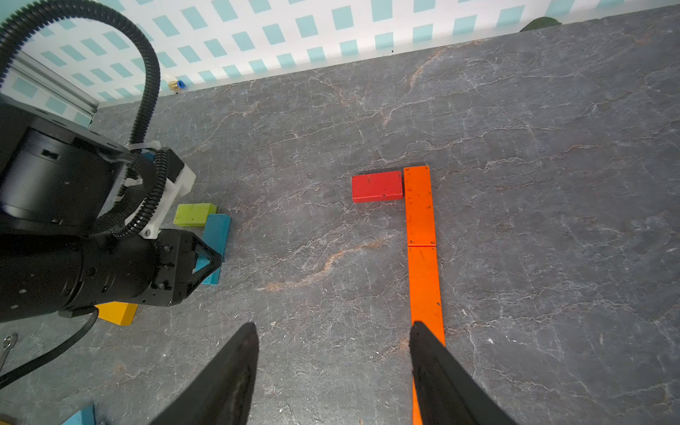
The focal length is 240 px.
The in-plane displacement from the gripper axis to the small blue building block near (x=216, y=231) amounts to 7 in to the left and 3 in down.
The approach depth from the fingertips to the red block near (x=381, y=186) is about 8 in.
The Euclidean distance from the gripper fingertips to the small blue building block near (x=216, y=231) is 11 in.
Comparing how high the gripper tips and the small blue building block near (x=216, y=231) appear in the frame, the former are lower.
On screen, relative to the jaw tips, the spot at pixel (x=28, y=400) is lower.
